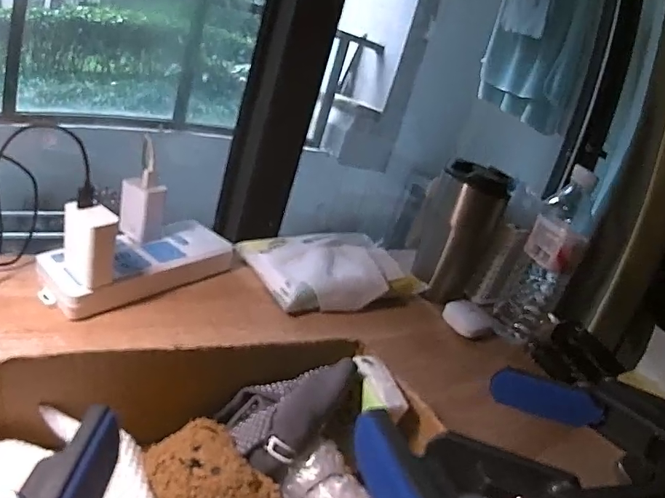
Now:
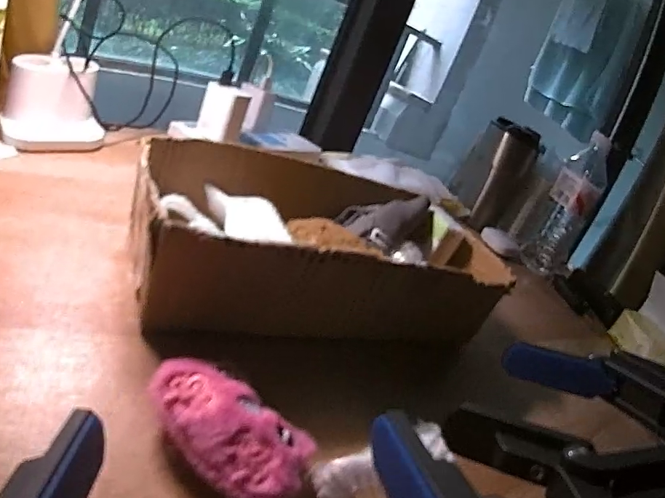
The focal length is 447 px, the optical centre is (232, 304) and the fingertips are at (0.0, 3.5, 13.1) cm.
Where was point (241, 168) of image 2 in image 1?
[80, 378]
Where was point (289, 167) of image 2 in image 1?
[150, 362]
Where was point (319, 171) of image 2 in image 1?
[195, 357]
